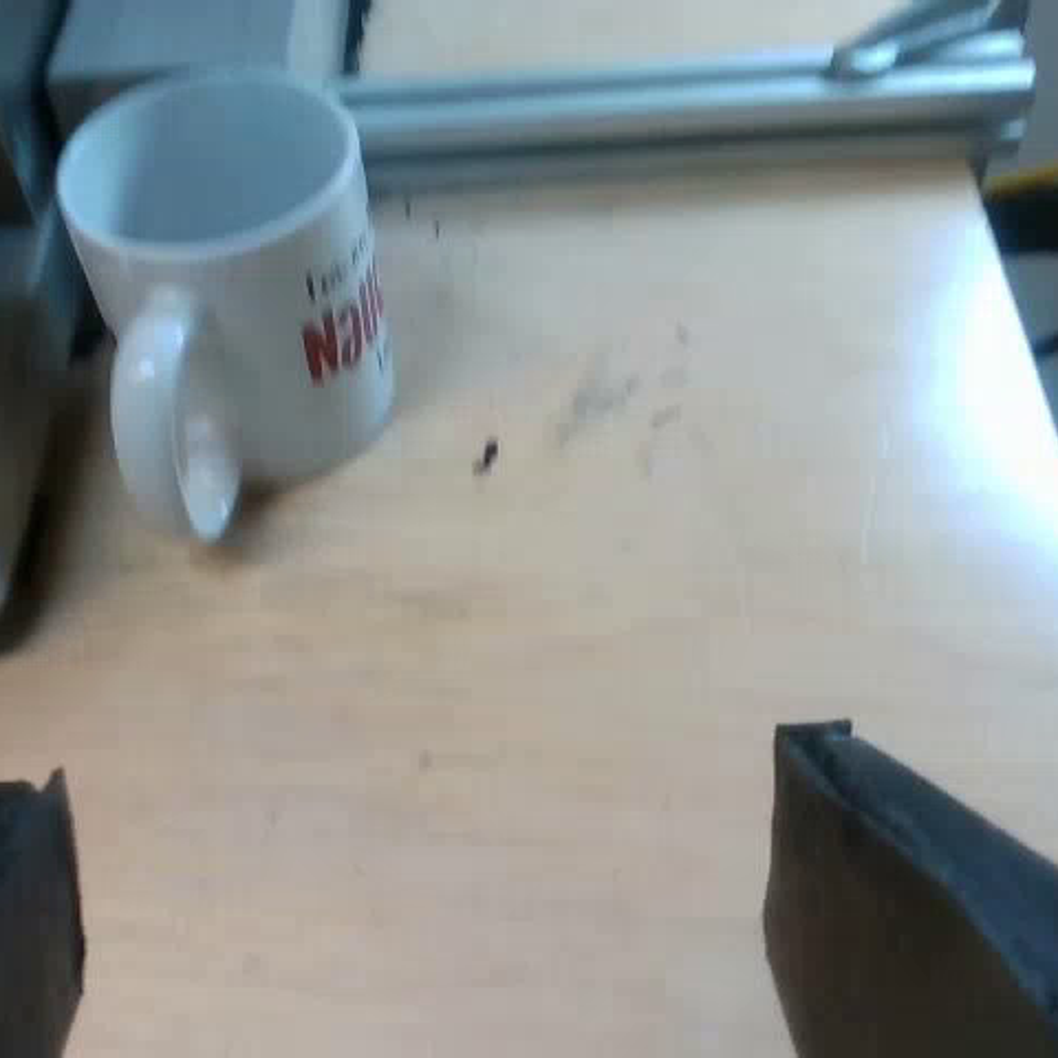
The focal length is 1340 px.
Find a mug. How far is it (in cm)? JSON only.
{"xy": [247, 287], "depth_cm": 34.3}
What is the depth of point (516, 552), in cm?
38.2
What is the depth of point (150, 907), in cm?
32.6
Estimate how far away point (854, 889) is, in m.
0.097
